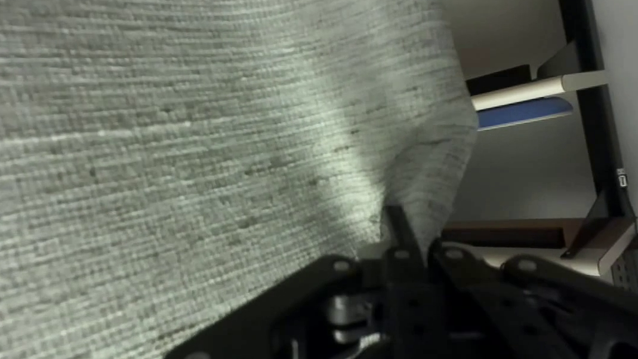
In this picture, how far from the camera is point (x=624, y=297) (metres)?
0.104 metres.
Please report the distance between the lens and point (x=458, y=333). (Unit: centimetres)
9.8 centimetres.
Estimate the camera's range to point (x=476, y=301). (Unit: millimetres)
98 millimetres.
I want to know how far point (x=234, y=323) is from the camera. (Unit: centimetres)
9.7 centimetres.
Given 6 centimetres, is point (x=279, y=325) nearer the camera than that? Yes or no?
No.
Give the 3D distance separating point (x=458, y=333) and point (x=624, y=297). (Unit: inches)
1.7 inches.
